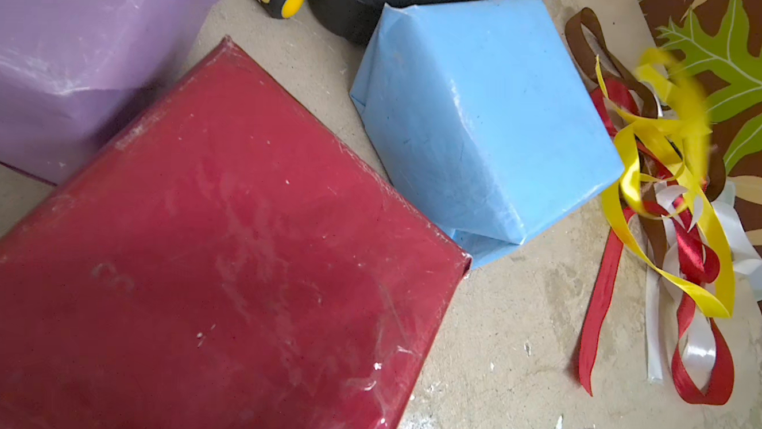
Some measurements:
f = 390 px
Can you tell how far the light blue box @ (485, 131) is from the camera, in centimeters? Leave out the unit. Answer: 20.2
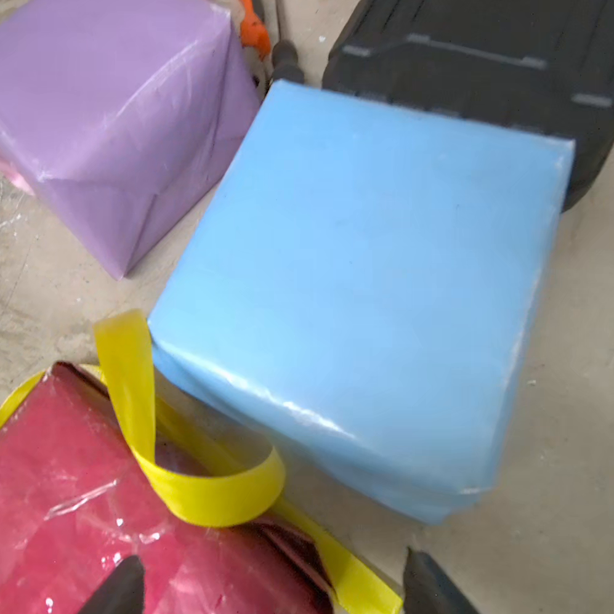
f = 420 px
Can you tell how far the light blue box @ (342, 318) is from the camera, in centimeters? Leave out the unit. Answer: 14.5
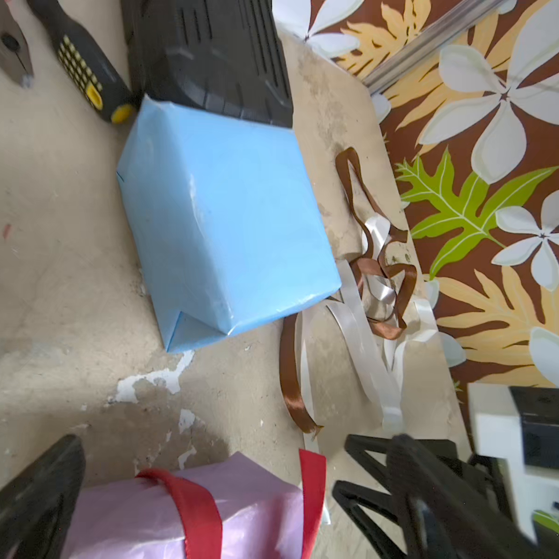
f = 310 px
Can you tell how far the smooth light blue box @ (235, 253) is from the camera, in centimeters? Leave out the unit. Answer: 18.7
